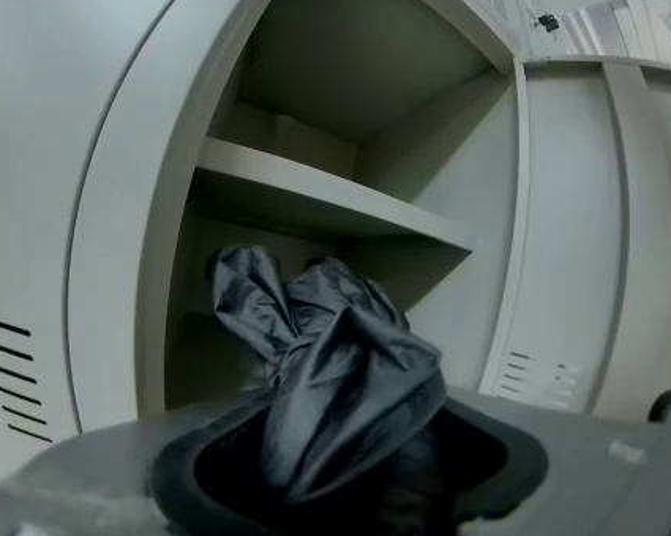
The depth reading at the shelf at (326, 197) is 6 inches.
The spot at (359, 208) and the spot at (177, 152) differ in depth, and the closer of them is the spot at (177, 152).
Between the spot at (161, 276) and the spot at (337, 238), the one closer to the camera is the spot at (161, 276).
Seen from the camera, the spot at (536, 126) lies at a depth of 7 inches.
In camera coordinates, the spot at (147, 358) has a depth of 3 inches.
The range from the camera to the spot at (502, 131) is 8 inches.
